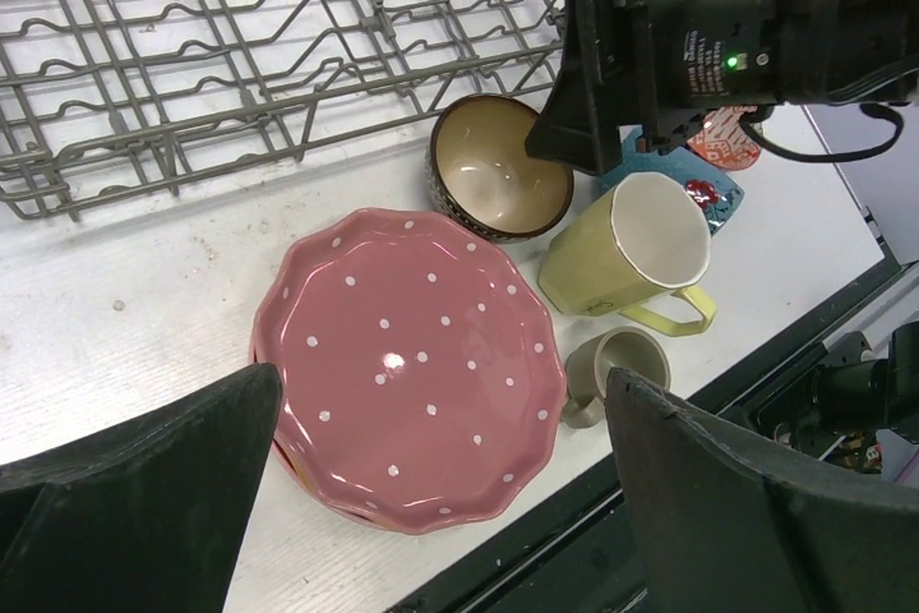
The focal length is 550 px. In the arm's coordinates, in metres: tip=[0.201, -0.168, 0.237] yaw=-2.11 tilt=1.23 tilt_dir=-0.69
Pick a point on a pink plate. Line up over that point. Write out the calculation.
Pink plate: at (405, 331)
Spot straight below the gripper: (326, 432)
Offset right in the picture: about 0.044 m
Offset up in the picture: about 0.063 m
Picture right, in the arm's axes = (cos(yaw), sin(yaw)) = (cos(-2.11), sin(-2.11)) = (-0.513, -0.858)
Picture up, in the arm's axes = (-sin(yaw), cos(yaw)) = (0.858, -0.513)
Move = offset right * picture right + offset up * picture up = 0.044 * (-0.513, -0.858) + 0.063 * (0.858, -0.513) = (0.031, -0.070) m
New position = tip + move = (0.201, -0.168) + (0.031, -0.070) = (0.232, -0.238) m
Length of the move = sqrt(0.031^2 + (-0.070)^2) = 0.077 m
Lined up to begin with (within 0.02 m)? 0.077 >= 0.02, so no
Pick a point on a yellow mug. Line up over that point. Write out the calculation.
Yellow mug: at (608, 281)
Spot straight below the gripper: (326, 432)
Offset right in the picture: about 0.171 m
Offset up in the picture: about 0.104 m
Picture right, in the arm's axes = (cos(yaw), sin(yaw)) = (cos(-2.11), sin(-2.11)) = (-0.513, -0.858)
Picture up, in the arm's axes = (-sin(yaw), cos(yaw)) = (0.858, -0.513)
Move = offset right * picture right + offset up * picture up = 0.171 * (-0.513, -0.858) + 0.104 * (0.858, -0.513) = (0.002, -0.200) m
New position = tip + move = (0.201, -0.168) + (0.002, -0.200) = (0.203, -0.368) m
Length of the move = sqrt(0.002^2 + (-0.200)^2) = 0.200 m
Lined up to begin with (within 0.02 m)? 0.200 >= 0.02, so no
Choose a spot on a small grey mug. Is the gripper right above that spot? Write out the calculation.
Small grey mug: at (627, 348)
Spot straight below the gripper: (326, 432)
Offset right in the picture: about 0.222 m
Offset up in the picture: about 0.075 m
Picture right, in the arm's axes = (cos(yaw), sin(yaw)) = (cos(-2.11), sin(-2.11)) = (-0.513, -0.858)
Picture up, in the arm's axes = (-sin(yaw), cos(yaw)) = (0.858, -0.513)
Move = offset right * picture right + offset up * picture up = 0.222 * (-0.513, -0.858) + 0.075 * (0.858, -0.513) = (-0.050, -0.229) m
New position = tip + move = (0.201, -0.168) + (-0.050, -0.229) = (0.151, -0.397) m
Length of the move = sqrt((-0.050)^2 + (-0.229)^2) = 0.234 m
Lined up (within 0.02 m)? 0.234 >= 0.02, so no
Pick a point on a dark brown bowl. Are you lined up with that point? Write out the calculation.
Dark brown bowl: at (502, 190)
Spot straight below the gripper: (326, 432)
Offset right in the picture: about 0.130 m
Offset up in the picture: about 0.200 m
Picture right, in the arm's axes = (cos(yaw), sin(yaw)) = (cos(-2.11), sin(-2.11)) = (-0.513, -0.858)
Picture up, in the arm's axes = (-sin(yaw), cos(yaw)) = (0.858, -0.513)
Move = offset right * picture right + offset up * picture up = 0.130 * (-0.513, -0.858) + 0.200 * (0.858, -0.513) = (0.105, -0.214) m
New position = tip + move = (0.201, -0.168) + (0.105, -0.214) = (0.306, -0.382) m
Length of the move = sqrt(0.105^2 + (-0.214)^2) = 0.238 m
Lined up (within 0.02 m)? 0.238 >= 0.02, so no
